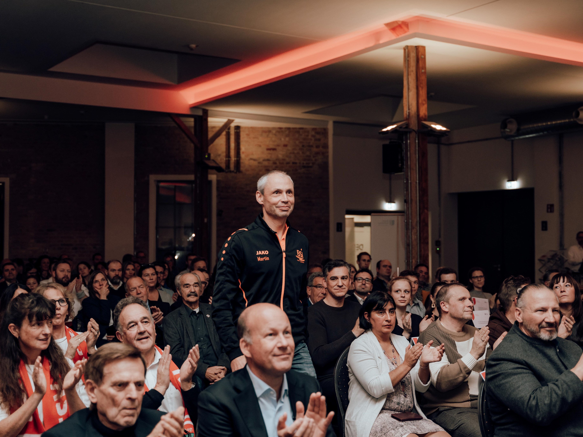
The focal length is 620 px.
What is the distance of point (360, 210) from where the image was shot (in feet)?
39.9

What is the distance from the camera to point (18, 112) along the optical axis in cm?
1060

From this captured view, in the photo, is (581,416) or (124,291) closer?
(581,416)

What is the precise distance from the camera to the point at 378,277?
24.7 ft

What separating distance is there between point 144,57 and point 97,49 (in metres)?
0.71

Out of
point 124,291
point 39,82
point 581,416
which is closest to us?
point 581,416

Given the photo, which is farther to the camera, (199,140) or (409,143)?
(199,140)

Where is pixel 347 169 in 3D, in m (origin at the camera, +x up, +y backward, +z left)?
(0.96, -12.03, -1.08)

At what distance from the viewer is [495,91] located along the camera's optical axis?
29.5 feet

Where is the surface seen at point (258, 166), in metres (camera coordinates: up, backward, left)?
(0.98, -11.45, 0.61)

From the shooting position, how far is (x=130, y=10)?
6.00m

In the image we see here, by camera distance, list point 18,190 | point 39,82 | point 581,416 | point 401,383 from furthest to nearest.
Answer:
point 18,190 > point 39,82 > point 401,383 > point 581,416

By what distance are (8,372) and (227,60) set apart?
6176 mm

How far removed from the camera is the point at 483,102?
9.76 meters

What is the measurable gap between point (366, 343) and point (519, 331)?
864 mm

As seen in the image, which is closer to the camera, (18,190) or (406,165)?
(406,165)

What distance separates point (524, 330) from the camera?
8.31 feet

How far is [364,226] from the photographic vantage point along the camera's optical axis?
12220mm

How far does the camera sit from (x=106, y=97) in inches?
355

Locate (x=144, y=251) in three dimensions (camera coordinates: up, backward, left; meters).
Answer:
(-0.61, -11.25, 2.69)

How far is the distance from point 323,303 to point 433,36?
3507 millimetres

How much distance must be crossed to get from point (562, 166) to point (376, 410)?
29.9ft

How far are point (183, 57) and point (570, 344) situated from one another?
7155 millimetres
